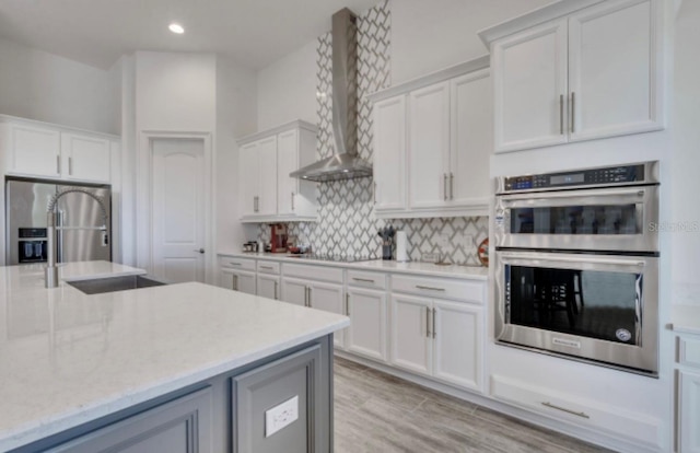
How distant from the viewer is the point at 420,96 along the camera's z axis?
112 inches

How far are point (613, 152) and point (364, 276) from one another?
1889 millimetres

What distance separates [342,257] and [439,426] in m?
1.95

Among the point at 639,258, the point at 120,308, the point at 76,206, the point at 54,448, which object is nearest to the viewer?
the point at 54,448

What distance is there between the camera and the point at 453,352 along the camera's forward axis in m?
2.38

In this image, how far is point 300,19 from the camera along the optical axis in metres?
3.79

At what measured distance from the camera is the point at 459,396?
7.96ft

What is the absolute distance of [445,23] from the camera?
3070 millimetres

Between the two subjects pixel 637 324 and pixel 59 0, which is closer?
pixel 637 324

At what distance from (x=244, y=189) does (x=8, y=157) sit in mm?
2518

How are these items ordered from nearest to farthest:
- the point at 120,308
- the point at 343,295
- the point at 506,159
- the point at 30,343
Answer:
the point at 30,343, the point at 120,308, the point at 506,159, the point at 343,295

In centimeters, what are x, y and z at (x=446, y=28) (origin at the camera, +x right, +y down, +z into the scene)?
(89, -181, 306)

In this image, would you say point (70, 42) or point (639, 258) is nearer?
point (639, 258)

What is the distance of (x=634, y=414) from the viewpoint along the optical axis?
1.73m

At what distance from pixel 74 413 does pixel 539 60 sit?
252 cm

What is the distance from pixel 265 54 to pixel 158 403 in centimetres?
472

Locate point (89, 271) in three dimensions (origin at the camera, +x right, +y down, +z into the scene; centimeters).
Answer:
(-186, 32, 239)

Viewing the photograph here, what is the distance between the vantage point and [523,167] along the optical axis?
207 centimetres

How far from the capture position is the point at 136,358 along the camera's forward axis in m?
0.81

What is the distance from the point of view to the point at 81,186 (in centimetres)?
421

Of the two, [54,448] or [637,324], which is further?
[637,324]

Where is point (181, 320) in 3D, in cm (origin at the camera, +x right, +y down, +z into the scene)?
(-58, 32, 114)

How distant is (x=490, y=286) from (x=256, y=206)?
3209mm
